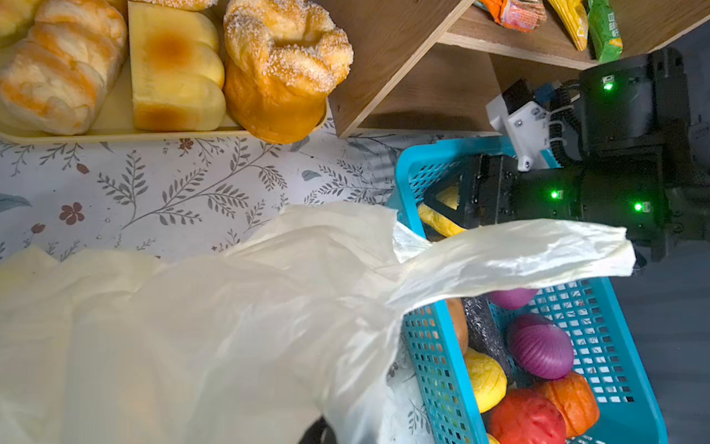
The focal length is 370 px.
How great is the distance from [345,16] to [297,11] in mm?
65

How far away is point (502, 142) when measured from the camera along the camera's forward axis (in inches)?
16.42

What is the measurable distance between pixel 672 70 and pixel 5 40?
48.1 cm

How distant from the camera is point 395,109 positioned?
1.554 feet

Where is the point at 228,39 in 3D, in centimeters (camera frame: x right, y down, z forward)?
(-10.8, -14.5, 31.4)

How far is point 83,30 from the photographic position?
286 millimetres

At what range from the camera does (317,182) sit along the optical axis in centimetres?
41.1

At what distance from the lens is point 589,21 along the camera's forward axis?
43.3 centimetres

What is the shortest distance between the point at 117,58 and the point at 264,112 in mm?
125

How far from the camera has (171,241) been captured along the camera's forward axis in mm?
320

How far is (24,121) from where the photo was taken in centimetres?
27.1

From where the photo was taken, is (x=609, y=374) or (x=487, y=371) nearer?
(x=487, y=371)

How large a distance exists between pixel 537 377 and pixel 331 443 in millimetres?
463

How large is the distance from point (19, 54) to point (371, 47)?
284 millimetres

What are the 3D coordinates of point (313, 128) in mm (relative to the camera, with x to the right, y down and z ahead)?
(-44, -93, 394)

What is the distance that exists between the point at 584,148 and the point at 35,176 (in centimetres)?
43.1

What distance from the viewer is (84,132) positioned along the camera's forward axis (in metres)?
0.295

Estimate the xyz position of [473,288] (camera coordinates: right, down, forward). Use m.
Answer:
(0.048, 0.025, 0.154)

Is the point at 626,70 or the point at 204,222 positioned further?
the point at 204,222

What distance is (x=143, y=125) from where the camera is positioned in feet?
1.040

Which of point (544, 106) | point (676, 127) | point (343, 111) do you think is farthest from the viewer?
point (343, 111)

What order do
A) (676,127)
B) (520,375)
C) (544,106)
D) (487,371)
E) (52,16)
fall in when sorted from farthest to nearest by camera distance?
1. (520,375)
2. (487,371)
3. (544,106)
4. (52,16)
5. (676,127)

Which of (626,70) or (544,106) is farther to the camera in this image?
(544,106)
